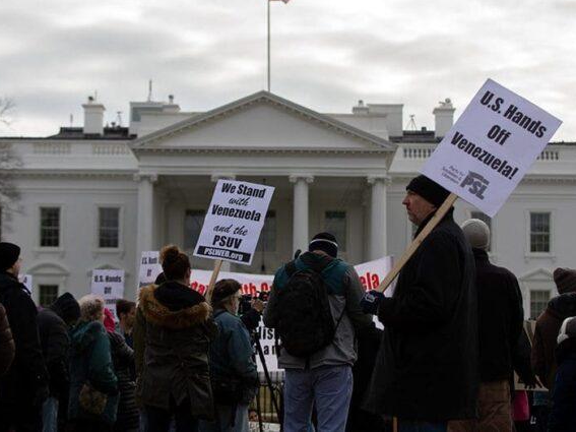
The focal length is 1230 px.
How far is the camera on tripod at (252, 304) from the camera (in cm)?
1150.4
